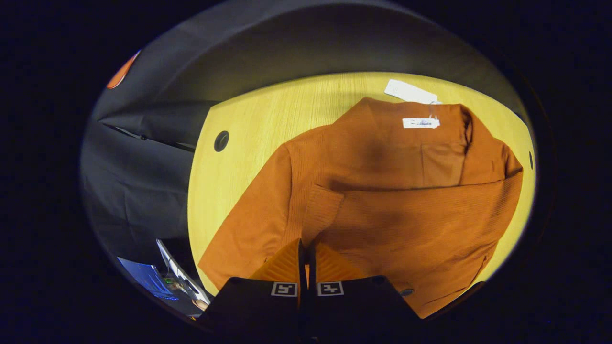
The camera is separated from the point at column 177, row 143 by 17in.
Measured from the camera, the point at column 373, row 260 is 6in away.
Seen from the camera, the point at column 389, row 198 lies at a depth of 6in.
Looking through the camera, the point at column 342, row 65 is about 8in away.
